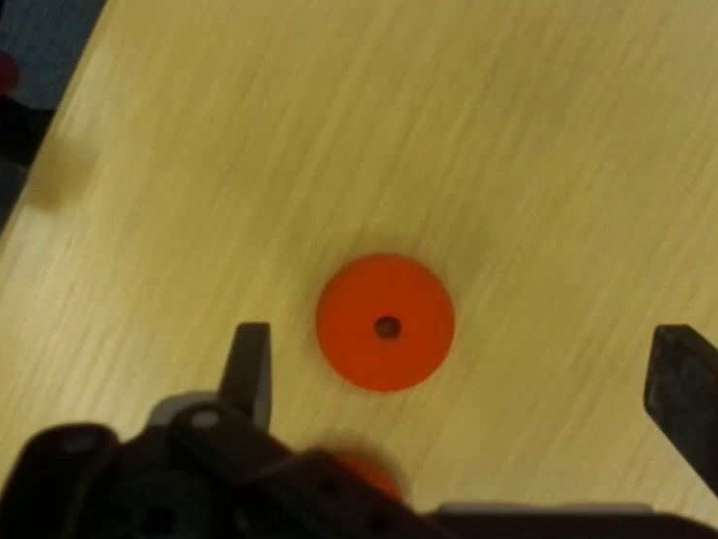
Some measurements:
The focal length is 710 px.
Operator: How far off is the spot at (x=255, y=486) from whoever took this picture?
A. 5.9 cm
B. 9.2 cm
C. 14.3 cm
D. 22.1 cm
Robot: B.
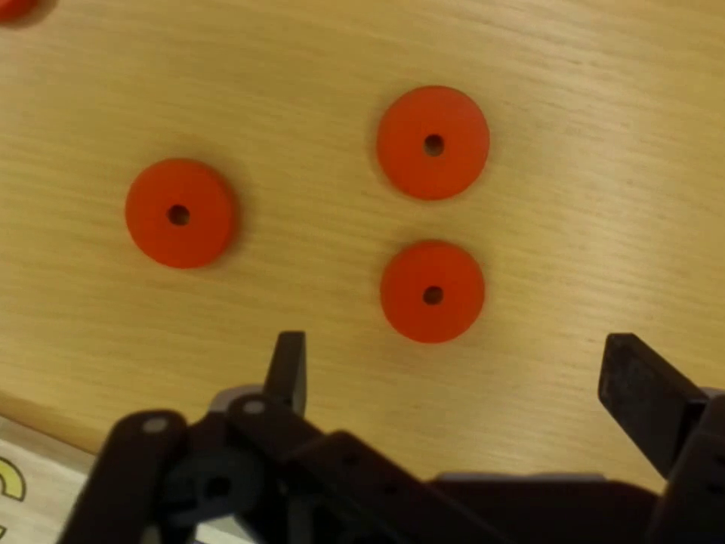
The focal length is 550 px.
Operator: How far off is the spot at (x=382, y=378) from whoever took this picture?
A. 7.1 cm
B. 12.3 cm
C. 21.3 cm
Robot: C.
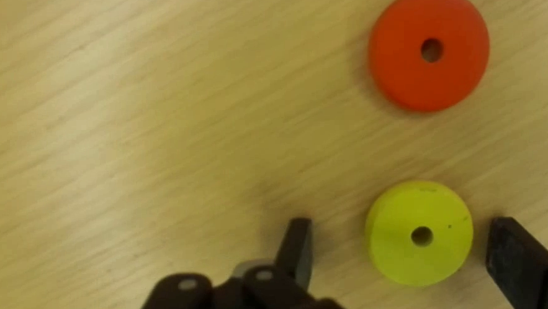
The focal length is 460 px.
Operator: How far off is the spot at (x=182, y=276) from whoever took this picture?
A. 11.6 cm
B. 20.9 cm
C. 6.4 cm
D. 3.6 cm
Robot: A.
